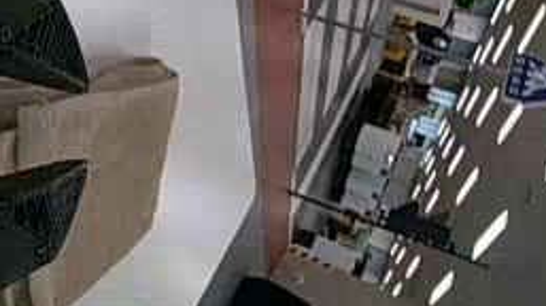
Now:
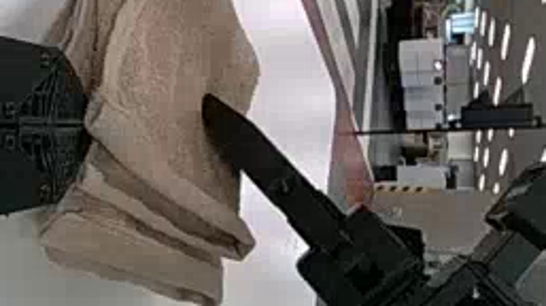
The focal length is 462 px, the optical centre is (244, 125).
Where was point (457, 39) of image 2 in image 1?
[417, 139]
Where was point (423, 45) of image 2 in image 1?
[383, 136]
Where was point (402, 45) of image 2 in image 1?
[365, 128]
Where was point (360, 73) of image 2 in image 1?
[317, 138]
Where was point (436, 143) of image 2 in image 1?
[361, 226]
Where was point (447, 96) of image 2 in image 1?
[386, 189]
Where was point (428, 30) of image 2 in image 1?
[393, 123]
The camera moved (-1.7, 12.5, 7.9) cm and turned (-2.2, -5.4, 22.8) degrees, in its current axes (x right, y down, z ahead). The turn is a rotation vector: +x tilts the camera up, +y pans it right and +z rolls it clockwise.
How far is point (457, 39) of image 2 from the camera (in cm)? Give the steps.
Match in image 1: (417, 139)
Lens distortion: small
With the camera's turn undone = (417, 139) rotated by (2.2, 5.4, -22.8) degrees = (456, 42)
Shift in y = 42 - 39 = 3 px, too small to triangulate
Estimated depth ≈ 773.0 cm
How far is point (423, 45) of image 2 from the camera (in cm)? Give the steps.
Match in image 1: (383, 136)
Lens distortion: small
With the camera's turn undone = (383, 136) rotated by (2.2, 5.4, -22.8) degrees = (421, 53)
Shift in y = 53 - 45 = 8 px, too small to triangulate
Estimated depth ≈ 776.0 cm
